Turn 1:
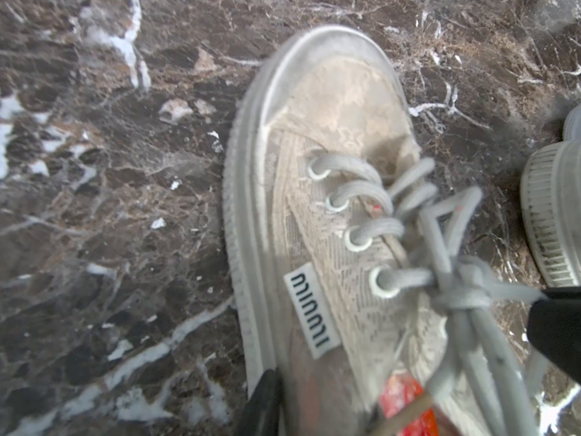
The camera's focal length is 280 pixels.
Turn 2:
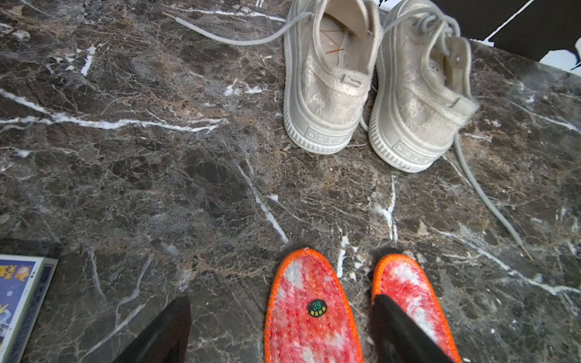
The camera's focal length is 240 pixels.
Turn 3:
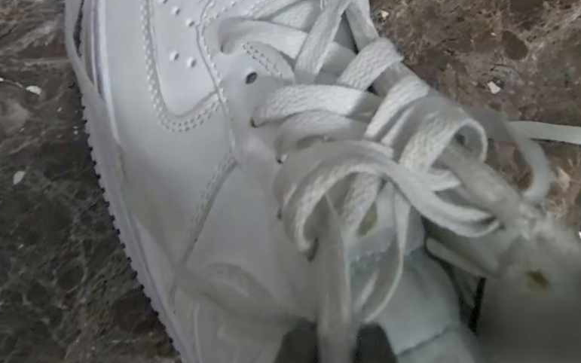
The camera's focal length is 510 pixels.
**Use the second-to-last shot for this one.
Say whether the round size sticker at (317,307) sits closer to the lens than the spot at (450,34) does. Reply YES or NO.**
YES

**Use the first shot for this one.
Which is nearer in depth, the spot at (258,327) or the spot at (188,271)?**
the spot at (258,327)

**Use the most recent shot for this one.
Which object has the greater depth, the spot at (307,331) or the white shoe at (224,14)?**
the white shoe at (224,14)

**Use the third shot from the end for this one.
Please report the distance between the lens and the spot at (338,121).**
12.2 cm

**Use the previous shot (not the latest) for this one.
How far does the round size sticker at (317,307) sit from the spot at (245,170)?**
13.0 cm

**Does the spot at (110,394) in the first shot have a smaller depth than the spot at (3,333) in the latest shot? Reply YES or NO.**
YES

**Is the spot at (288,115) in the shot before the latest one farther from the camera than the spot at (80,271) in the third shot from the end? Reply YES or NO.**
YES

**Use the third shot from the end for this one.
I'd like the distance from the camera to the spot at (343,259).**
8.4 cm

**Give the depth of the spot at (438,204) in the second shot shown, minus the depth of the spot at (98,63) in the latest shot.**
11.5 cm

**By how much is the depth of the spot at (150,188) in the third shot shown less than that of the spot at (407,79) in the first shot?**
7.0 cm

